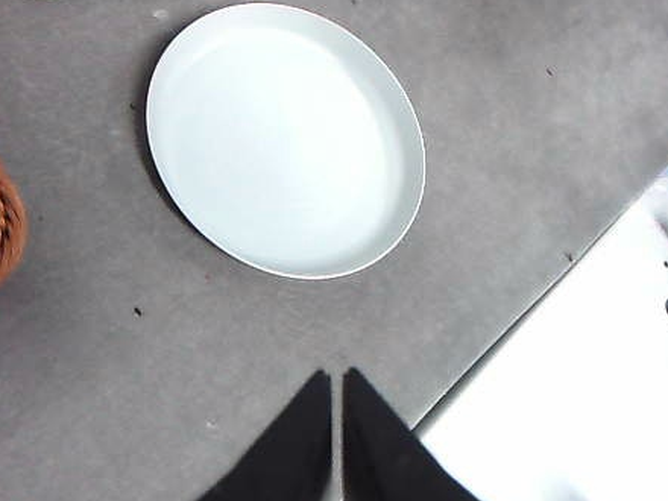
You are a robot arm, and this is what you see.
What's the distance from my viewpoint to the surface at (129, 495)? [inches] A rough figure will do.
About 14 inches.
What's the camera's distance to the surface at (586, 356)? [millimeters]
About 502 millimeters.
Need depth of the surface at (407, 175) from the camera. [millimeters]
About 470 millimeters.
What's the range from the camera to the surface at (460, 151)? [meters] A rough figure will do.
About 0.51 meters.
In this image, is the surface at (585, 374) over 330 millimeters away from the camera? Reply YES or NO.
YES.
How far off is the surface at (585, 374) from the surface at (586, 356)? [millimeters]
About 14 millimeters.
